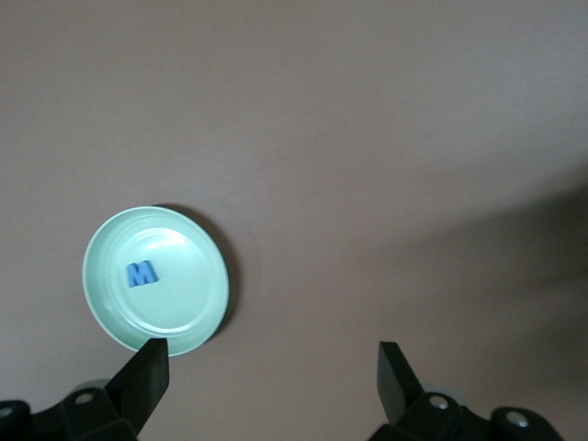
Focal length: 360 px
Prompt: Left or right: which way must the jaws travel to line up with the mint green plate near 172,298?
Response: Going by the photo, left.

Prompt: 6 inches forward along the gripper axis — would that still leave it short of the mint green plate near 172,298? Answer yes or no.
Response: yes

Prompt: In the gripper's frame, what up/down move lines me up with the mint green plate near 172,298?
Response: It's 2.5 inches down in the gripper's frame.

